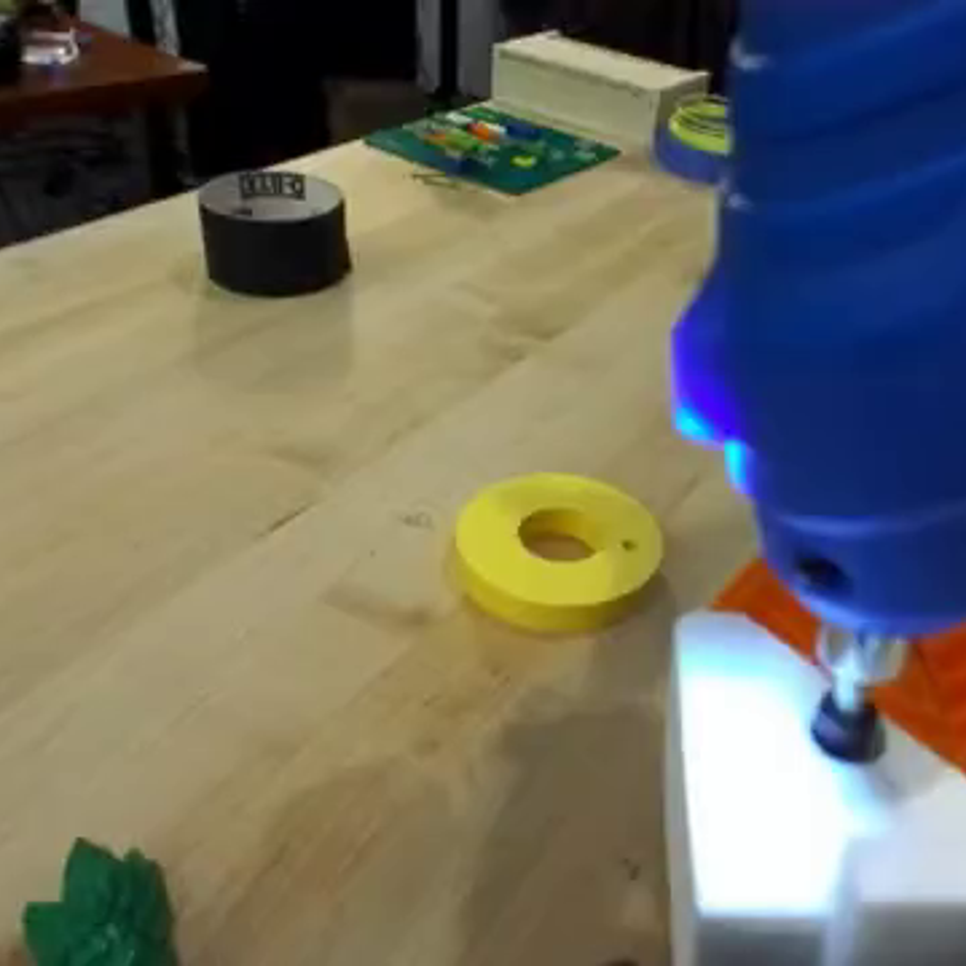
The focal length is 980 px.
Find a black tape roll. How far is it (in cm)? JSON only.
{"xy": [277, 229], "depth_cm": 57.0}
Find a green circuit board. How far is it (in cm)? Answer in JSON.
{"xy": [484, 143], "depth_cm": 86.2}
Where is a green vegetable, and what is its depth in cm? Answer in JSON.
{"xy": [100, 908], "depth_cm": 25.8}
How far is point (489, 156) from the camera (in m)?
0.834
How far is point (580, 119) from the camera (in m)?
0.944
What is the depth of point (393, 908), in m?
0.294
